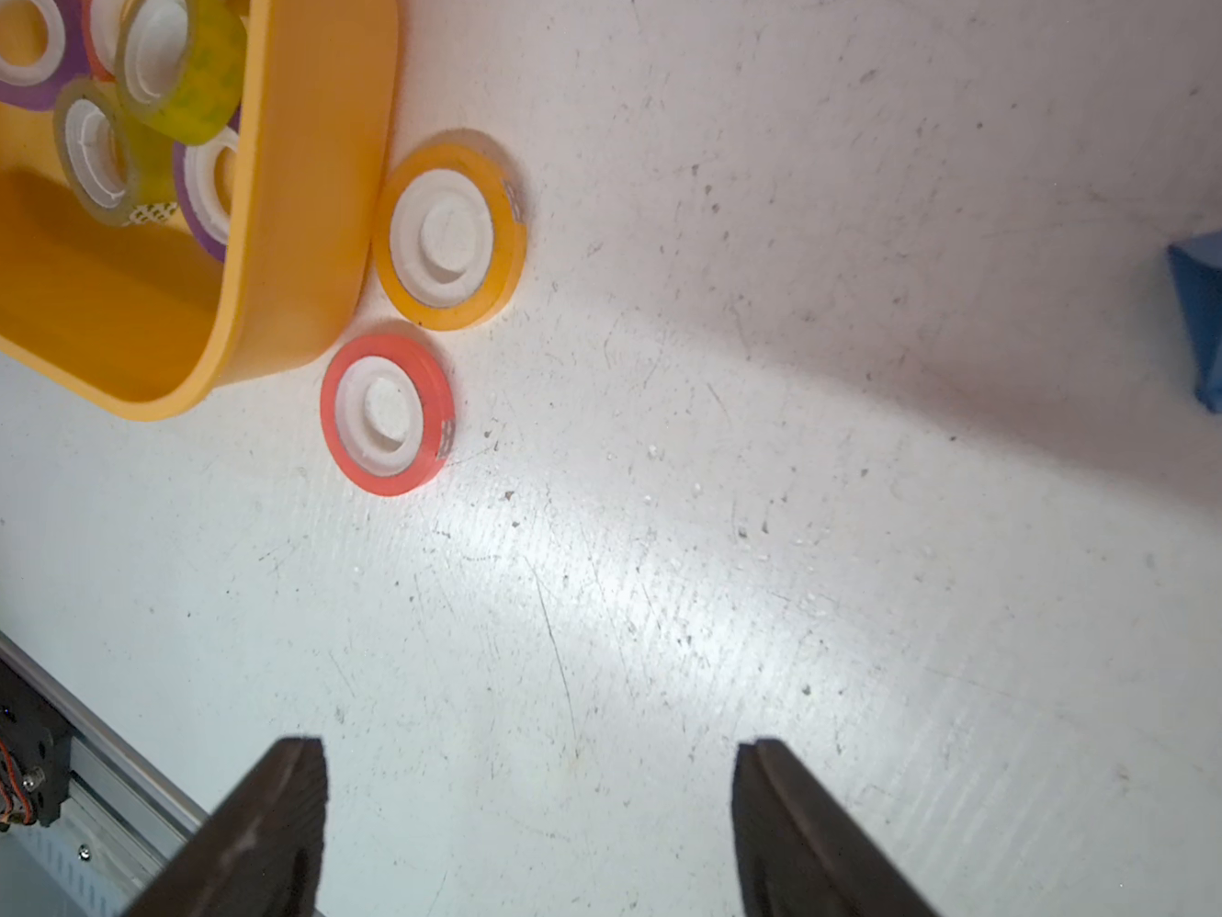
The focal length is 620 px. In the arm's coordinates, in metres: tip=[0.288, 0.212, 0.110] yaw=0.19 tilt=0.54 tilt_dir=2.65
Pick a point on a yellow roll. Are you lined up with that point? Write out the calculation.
Yellow roll: at (181, 55)
Spot straight below the gripper: (693, 564)
Error right in the picture ≈ -0.177 m
Error up in the picture ≈ 0.151 m
Picture right, in the arm's axes = (cos(yaw), sin(yaw)) = (cos(0.19), sin(0.19)) = (0.982, 0.189)
Picture up, in the arm's axes = (-sin(yaw), cos(yaw)) = (-0.189, 0.982)
Move = error right · picture right + error up · picture up = -0.177 · (0.982, 0.189) + 0.151 · (-0.189, 0.982) = (-0.202, 0.115) m
Goal = tip + move = (0.288, 0.212) + (-0.202, 0.115) = (0.086, 0.327) m
Distance to move = √((-0.202)² + 0.115²) = 0.232 m
Lined up (within 0.02 m)? 0.232 ≥ 0.02, so no
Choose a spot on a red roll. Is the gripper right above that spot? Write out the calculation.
Red roll: at (390, 454)
Spot straight below the gripper: (693, 564)
Error right in the picture ≈ -0.109 m
Error up in the picture ≈ 0.023 m
Picture right, in the arm's axes = (cos(yaw), sin(yaw)) = (cos(0.19), sin(0.19)) = (0.982, 0.189)
Picture up, in the arm's axes = (-sin(yaw), cos(yaw)) = (-0.189, 0.982)
Move = error right · picture right + error up · picture up = -0.109 · (0.982, 0.189) + 0.023 · (-0.189, 0.982) = (-0.111, 0.002) m
Goal = tip + move = (0.288, 0.212) + (-0.111, 0.002) = (0.177, 0.214) m
Distance to move = √((-0.111)² + 0.002²) = 0.111 m
Lined up (within 0.02 m)? 0.111 ≥ 0.02, so no
